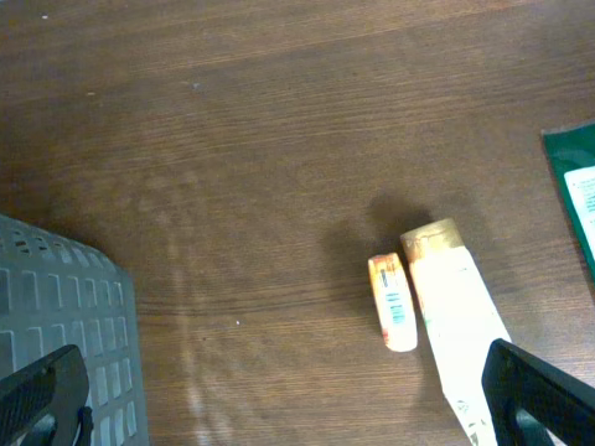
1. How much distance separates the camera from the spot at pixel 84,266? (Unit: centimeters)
31.0
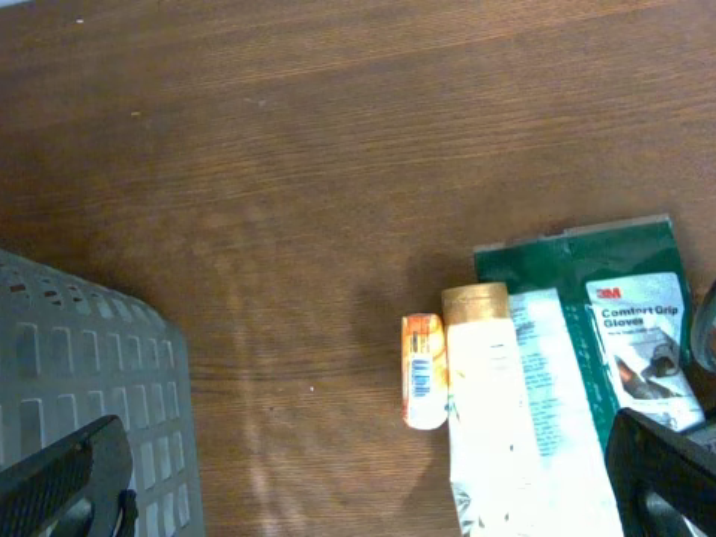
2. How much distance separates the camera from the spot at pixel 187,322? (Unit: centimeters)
41.9
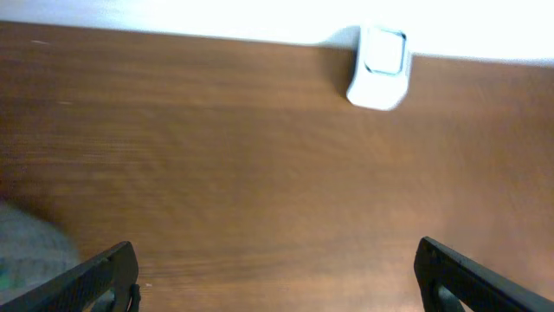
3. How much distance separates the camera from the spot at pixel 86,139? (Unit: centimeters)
42.2
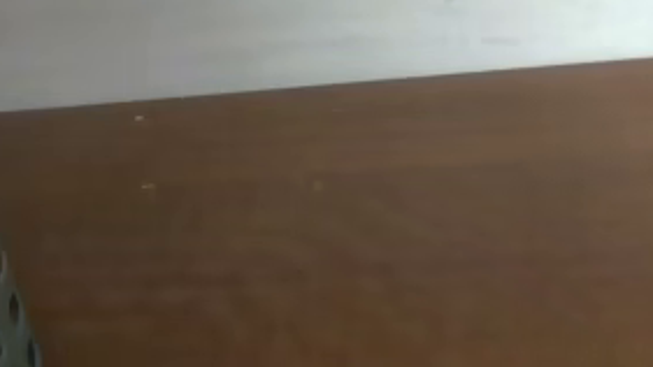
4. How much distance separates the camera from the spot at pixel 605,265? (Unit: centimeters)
37.2
